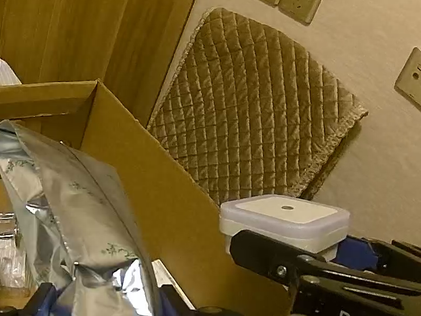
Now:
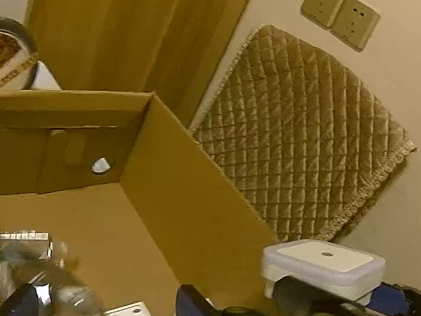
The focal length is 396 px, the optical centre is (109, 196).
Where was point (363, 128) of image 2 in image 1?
[313, 97]
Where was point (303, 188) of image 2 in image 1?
[262, 159]
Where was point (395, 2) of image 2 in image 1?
out of view
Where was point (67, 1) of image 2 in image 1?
[24, 3]
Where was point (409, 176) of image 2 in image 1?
[363, 140]
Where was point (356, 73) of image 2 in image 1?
[303, 45]
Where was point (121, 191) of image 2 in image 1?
hidden
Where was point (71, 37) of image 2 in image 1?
[30, 36]
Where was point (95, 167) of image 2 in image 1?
hidden
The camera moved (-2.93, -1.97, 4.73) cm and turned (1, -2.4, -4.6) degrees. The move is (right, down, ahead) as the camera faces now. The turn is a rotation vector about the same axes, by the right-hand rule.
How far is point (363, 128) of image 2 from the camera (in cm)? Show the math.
In image 1: (313, 97)
Lens distortion: too large to triangulate
Estimated depth ≈ 57.5 cm
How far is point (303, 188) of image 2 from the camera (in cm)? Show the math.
In image 1: (262, 159)
Lens distortion: too large to triangulate
Estimated depth ≈ 68.2 cm
